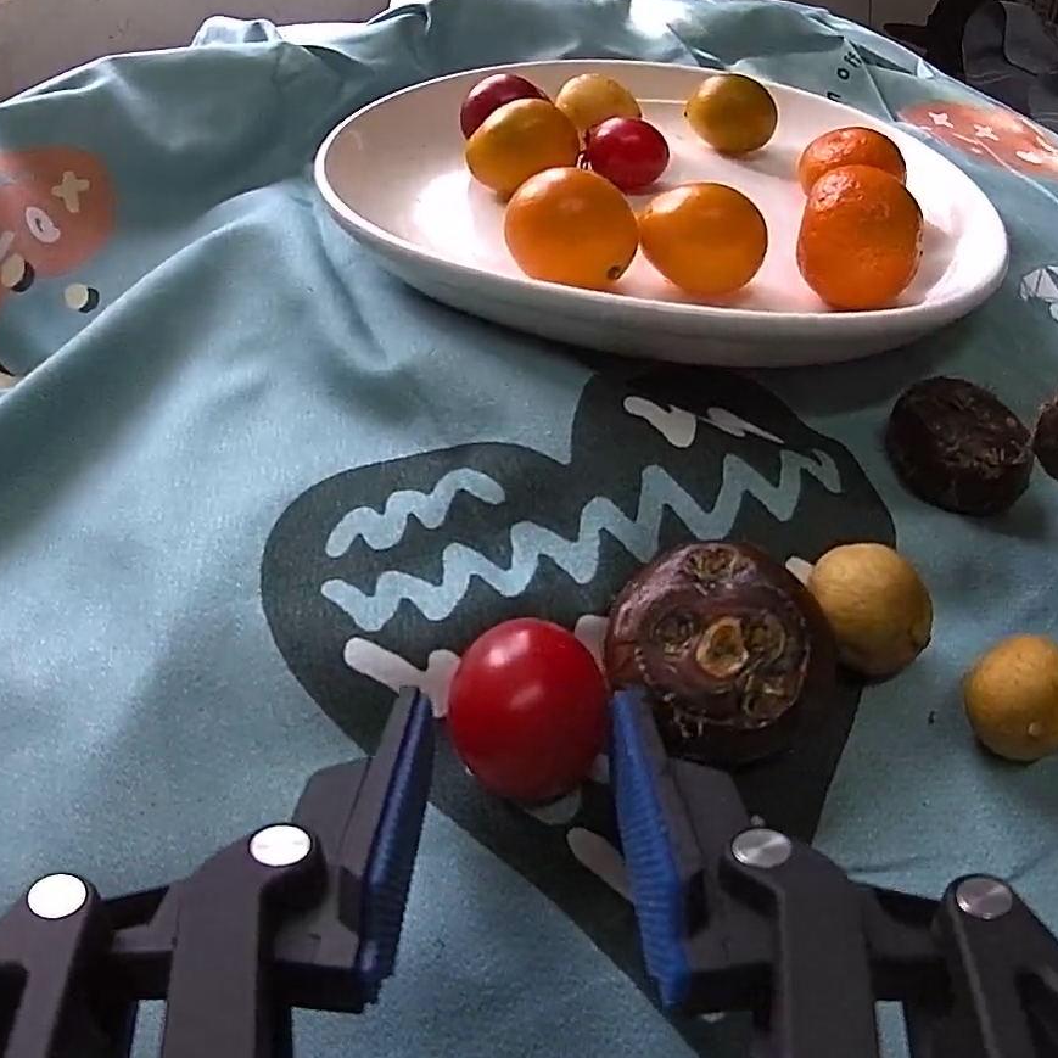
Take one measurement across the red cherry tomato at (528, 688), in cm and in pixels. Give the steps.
True size ≈ 3.1 cm
Edges: (521, 803), (533, 619)
Apparent size = √((533 - 521)² + (803 - 619)²) = 184 px
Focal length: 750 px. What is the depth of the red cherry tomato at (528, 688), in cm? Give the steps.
Distance from the camera = focal length · true size / apparent size = 750 · 3.1 / 184 = 12.6 cm
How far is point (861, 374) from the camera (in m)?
0.200
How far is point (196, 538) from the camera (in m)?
0.161
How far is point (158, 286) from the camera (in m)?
0.216
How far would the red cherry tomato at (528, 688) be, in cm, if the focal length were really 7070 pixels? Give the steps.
Distance from the camera = focal length · true size / apparent size = 7070 · 3.1 / 184 = 119.1 cm
